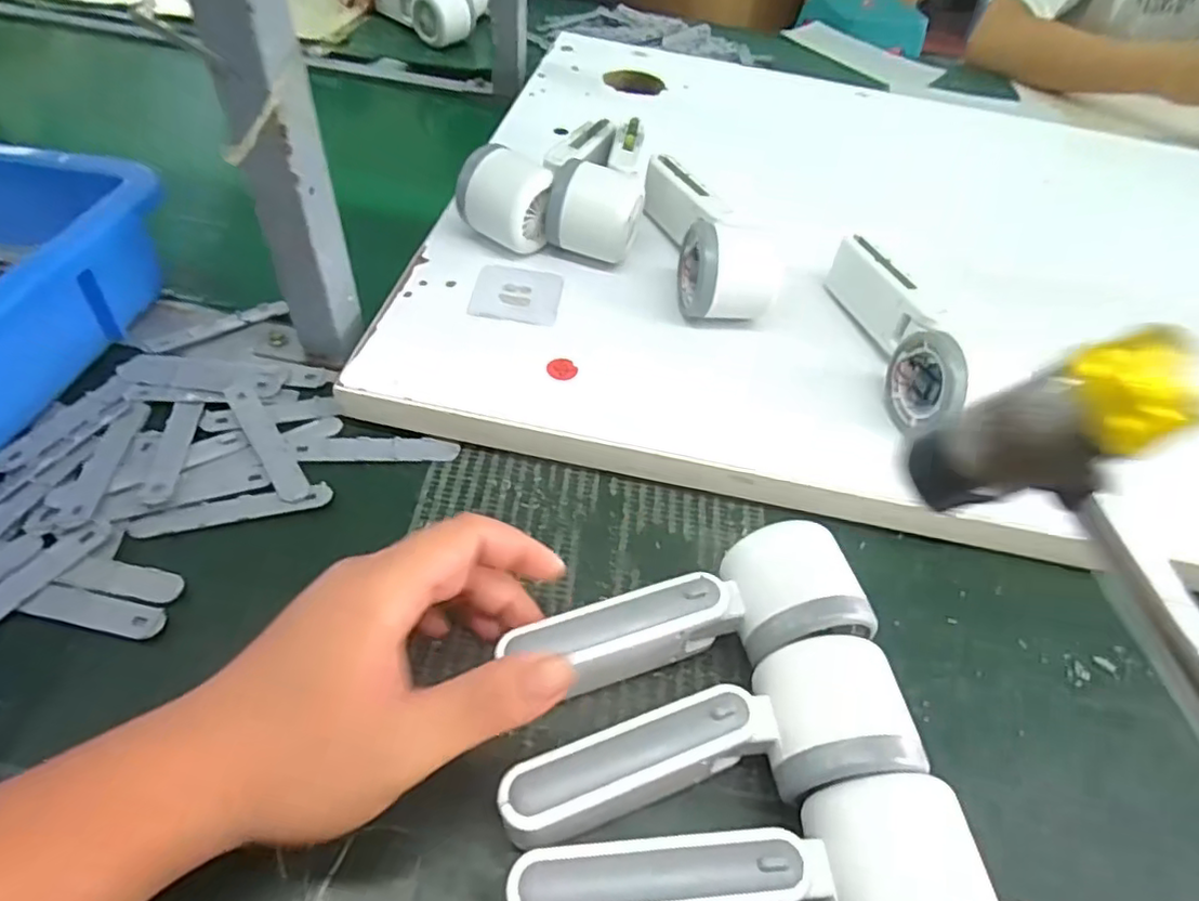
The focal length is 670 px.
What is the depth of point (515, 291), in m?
0.44
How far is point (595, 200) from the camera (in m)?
0.46
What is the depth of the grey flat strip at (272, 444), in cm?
37.1
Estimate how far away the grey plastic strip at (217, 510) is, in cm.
34.8
